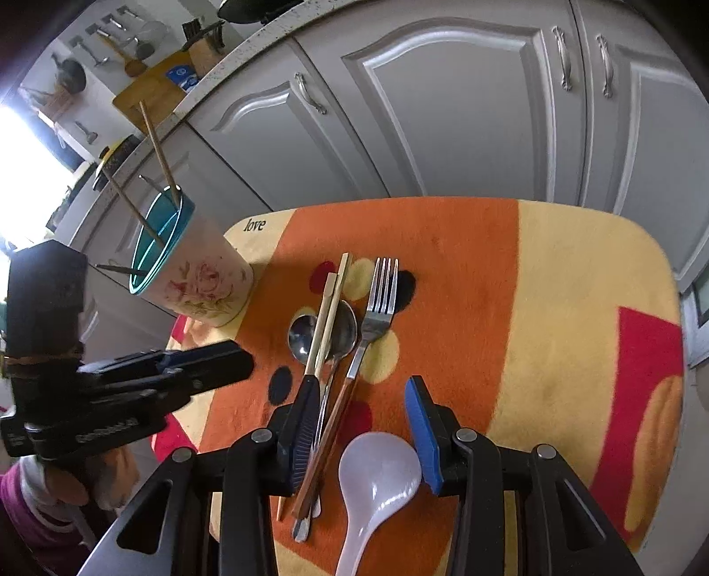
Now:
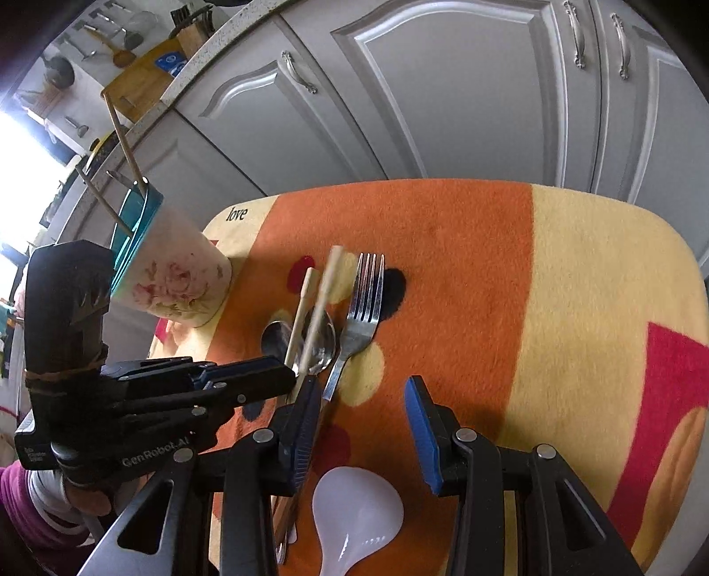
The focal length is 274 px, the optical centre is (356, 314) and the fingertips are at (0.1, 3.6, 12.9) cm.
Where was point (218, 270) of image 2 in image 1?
[242, 274]
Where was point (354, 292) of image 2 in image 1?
[372, 290]
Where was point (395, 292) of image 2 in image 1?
[407, 289]
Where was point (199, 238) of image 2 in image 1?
[225, 244]
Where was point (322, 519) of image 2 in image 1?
[348, 486]
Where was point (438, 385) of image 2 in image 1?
[444, 363]
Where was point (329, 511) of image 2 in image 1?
[353, 477]
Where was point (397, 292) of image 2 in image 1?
[409, 289]
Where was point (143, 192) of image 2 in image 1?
[175, 198]
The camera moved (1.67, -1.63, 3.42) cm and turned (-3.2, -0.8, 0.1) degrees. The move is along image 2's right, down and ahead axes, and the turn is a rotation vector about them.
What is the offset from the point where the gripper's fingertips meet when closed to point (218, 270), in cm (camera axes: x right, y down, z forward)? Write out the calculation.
In image 1: (242, 274)
Lens distortion: too large to triangulate
Depth by eye ≈ 25.6 cm
Right of the camera ≈ -14.4 cm
Down from the camera ≈ -4.5 cm
Offset = (right, down, depth) - fingertips = (-14.4, -4.5, 25.6) - (0.1, 3.6, 12.9) = (-14.5, -8.1, 12.7) cm
Between the fingers? no
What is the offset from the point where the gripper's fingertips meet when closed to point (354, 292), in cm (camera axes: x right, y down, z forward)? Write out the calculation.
In image 1: (372, 290)
Lens distortion: small
Corrected for the turn = (372, 290) rotated by (3.2, 0.8, -0.1) degrees = (376, 274)
Shift in x = 376 - 354 = 22 px
Pixels from centre = 376 - 356 = 20 px
Depth = (focal length · move right - pixels from centre · move ahead) / shift = (274 · 1.67 - 20 · 3.42) / 22 = (457.58 - 68.4) / 22 = 389.18 / 22 = 17.7 cm
Right of the camera = (x - centre x) · depth / focal length = (354 - 356) · 17.7 / 274 = -0.1 cm
Down from the camera = (y - centre y) · depth / focal length = (292 - 314) · 17.7 / 274 = -1.4 cm
Offset = (right, down, depth) - fingertips = (-0.1, -1.4, 17.7) - (0.1, 3.6, 12.9) = (-0.2, -5.0, 4.8) cm
Between the fingers? no
